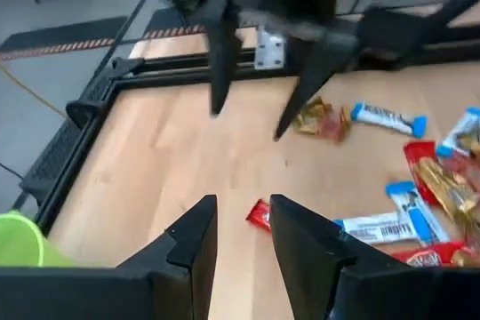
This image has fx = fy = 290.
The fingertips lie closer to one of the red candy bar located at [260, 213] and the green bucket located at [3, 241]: the red candy bar.
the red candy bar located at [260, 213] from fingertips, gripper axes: 4.3 cm to the right, then 12.8 cm down, then 22.1 cm forward.
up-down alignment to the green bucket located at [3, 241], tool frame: 13.2 cm down.
